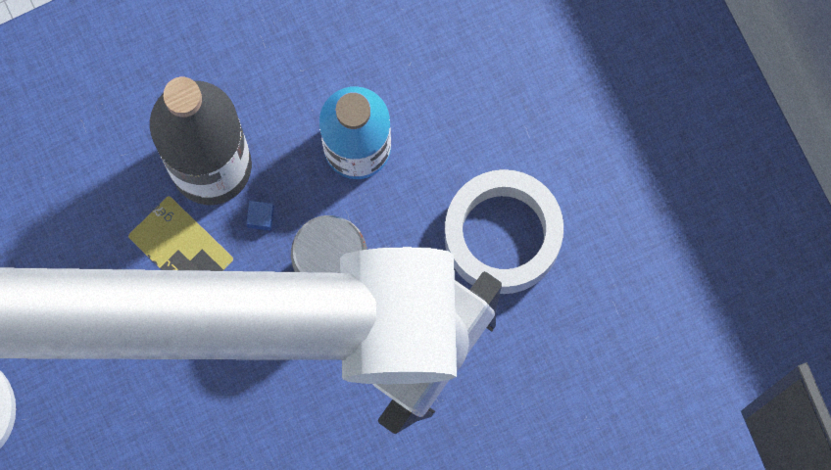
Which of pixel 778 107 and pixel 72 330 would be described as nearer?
pixel 72 330

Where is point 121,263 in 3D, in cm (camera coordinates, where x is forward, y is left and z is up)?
(240.7, 27.1, -2.7)

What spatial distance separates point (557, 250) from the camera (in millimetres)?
2360

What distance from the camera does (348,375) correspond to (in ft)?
5.939

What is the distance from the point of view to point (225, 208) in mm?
2415

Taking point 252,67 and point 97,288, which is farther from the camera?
point 252,67

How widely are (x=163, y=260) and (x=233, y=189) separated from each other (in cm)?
9.6

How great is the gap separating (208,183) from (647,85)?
0.428 meters

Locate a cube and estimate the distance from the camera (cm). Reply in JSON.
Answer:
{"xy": [260, 215], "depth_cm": 239.2}

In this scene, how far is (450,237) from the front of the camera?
2362mm

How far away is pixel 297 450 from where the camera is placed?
2379 millimetres

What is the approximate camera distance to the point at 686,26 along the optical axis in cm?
244.3

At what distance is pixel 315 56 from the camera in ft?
8.000

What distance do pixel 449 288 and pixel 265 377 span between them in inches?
23.52

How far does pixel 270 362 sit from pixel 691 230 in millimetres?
406

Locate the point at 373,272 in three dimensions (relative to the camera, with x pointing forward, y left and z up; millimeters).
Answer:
(1804, 29, -26)

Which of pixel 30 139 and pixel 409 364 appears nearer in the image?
pixel 409 364

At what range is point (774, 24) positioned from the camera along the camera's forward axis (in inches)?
95.76
